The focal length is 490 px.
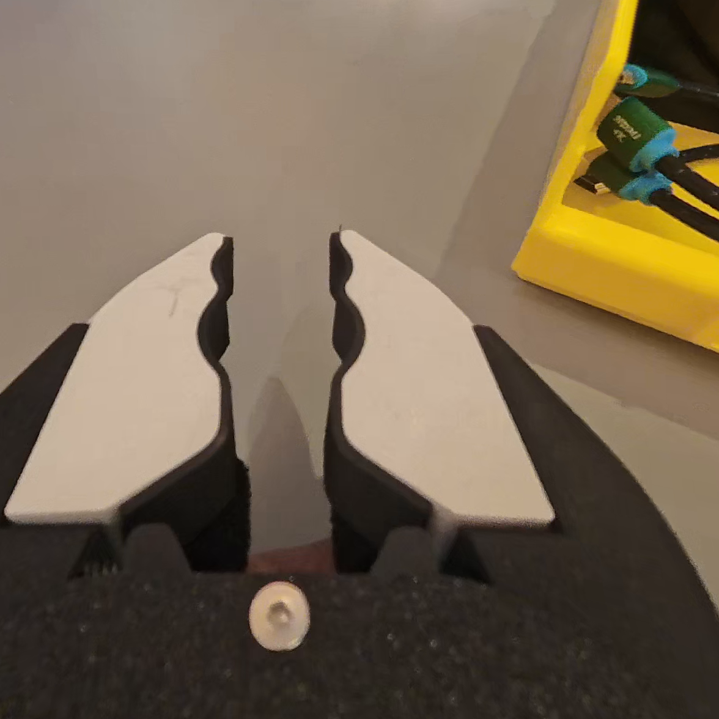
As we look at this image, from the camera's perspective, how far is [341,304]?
10.3cm

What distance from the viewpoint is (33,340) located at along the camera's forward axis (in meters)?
0.18

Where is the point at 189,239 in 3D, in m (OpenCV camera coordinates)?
(-0.078, -0.056, 0.211)

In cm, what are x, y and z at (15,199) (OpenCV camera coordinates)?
(-16.7, -7.8, 20.8)

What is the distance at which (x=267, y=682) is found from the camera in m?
0.05

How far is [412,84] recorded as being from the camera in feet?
0.89

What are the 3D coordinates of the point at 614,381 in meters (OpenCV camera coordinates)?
(0.094, 0.005, 0.207)

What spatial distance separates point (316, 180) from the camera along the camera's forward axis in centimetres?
23.3

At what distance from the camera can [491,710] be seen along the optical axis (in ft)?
0.17

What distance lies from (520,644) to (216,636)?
29 mm

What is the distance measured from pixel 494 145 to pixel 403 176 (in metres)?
0.06

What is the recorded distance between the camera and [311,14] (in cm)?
29.3

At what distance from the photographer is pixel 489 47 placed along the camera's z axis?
0.29 metres

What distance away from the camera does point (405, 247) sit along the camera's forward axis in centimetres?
22.3

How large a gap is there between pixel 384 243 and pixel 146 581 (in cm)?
18.9
